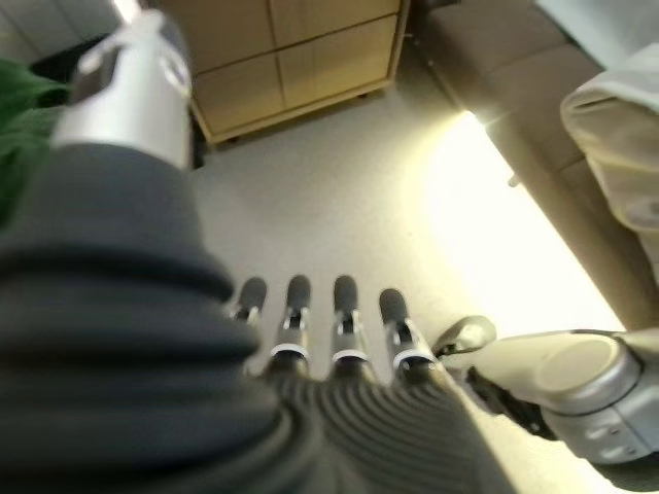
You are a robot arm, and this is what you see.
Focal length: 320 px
what is distance of point 618,101 to the camera

368 mm

What is the distance between the camera and point 319,371?

572 mm

Is point 317,289 nearer to the point the photo was taken from than point 630,170?

No

How far away from the viewer does point 494,426 sit?

499 mm

Depth reading at point 588,142?

425 mm

What depth does the camera see point 323,288 at?

613 mm

How distant is point 319,371 from point 618,101?

547 mm

how far between point 588,142 and point 494,426

422 mm

